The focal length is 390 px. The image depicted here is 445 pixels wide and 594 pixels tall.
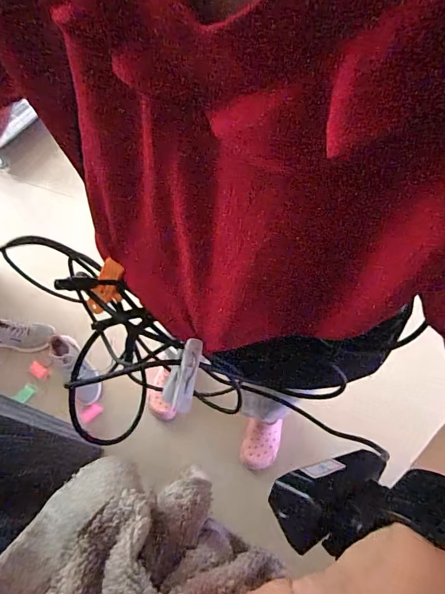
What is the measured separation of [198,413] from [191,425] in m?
0.043

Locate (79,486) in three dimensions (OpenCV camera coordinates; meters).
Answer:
(-0.056, 0.074, 0.154)

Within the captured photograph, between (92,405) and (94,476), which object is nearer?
(94,476)

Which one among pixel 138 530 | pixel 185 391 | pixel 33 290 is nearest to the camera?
pixel 138 530

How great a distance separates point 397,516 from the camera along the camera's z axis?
17.1 centimetres

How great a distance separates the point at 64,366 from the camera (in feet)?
3.839

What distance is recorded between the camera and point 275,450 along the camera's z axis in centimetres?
110.0

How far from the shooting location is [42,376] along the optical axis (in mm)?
1176

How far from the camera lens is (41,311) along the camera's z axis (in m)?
1.174

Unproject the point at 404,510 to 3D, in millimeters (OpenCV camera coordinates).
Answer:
(79, 93, 171)

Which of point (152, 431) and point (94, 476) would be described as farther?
point (152, 431)

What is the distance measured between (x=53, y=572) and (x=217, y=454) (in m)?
1.131

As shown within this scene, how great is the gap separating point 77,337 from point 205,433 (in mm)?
502

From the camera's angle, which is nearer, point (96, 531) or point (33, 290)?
point (96, 531)

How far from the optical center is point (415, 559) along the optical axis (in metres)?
0.147

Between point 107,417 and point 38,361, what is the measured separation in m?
0.270

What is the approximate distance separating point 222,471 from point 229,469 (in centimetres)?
2.4

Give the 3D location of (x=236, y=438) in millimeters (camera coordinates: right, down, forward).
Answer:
(43, 445, 1239)

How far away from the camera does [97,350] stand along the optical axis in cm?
122.9

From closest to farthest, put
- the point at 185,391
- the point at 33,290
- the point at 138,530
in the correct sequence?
the point at 138,530 → the point at 185,391 → the point at 33,290

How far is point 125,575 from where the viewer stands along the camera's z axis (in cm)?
12.9

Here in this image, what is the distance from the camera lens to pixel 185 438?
1.208m

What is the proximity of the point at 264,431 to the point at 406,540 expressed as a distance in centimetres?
99.7
